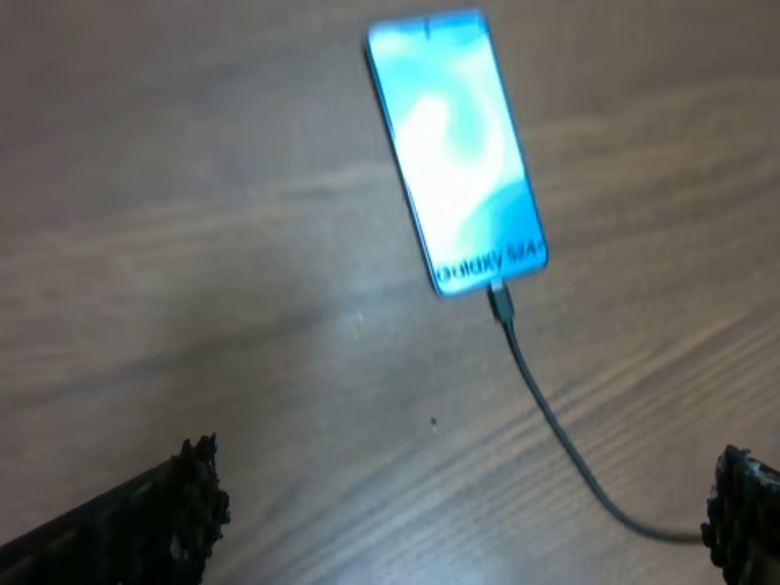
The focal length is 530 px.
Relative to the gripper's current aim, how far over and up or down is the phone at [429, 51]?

Left by 2.3 centimetres; up by 6.4 centimetres

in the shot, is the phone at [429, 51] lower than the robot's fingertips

No

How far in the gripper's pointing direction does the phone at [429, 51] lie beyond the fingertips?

26.5 centimetres

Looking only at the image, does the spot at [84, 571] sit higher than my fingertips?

No

